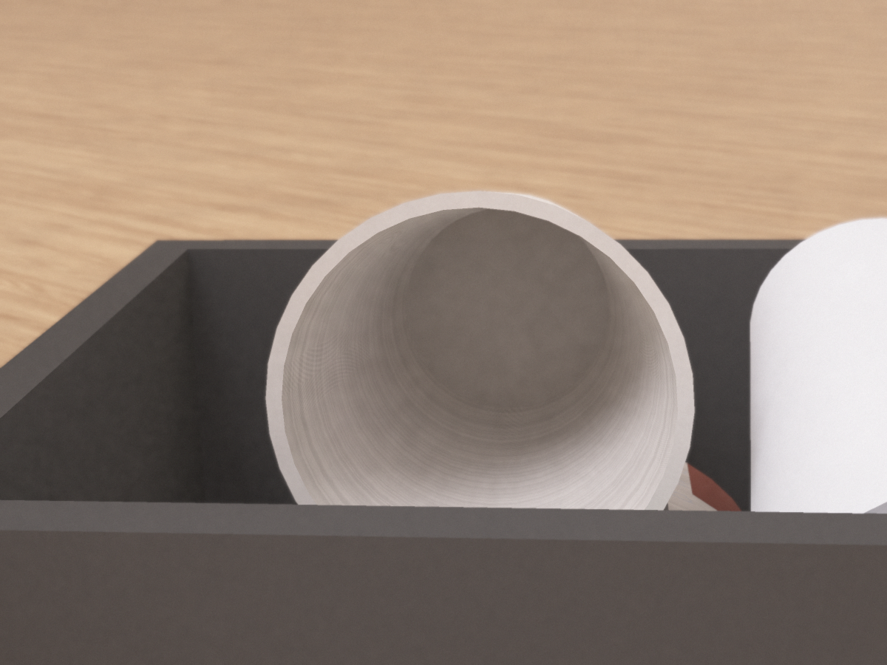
Q1. how far is it the cup at (480, 365) to the surface at (26, 478)
[meters]
A1. 0.120

Q2. Which lies at a shorter distance from the camera: the cup at (480, 365) or the surface at (243, 10)?
A2. cup at (480, 365)

Q3. So how far away from us is the surface at (26, 478) in this picture? [meters]
A3. 0.294

Q4. How much distance separates the camera from the surface at (664, 244)? [meters]
A4. 0.406

Q5. Quick one: depth of the surface at (800, 442)? [meters]
A5. 0.272

Q6. what is the distance from camera to the surface at (62, 131) minus the distance to the surface at (46, 565)
[meters]
A6. 1.219

Q7. What's the depth of the surface at (179, 341) in this frame? [meters]
A7. 0.405

Q8. So how far is the surface at (243, 10) from the surface at (62, 131)? [meters]
A8. 1.537

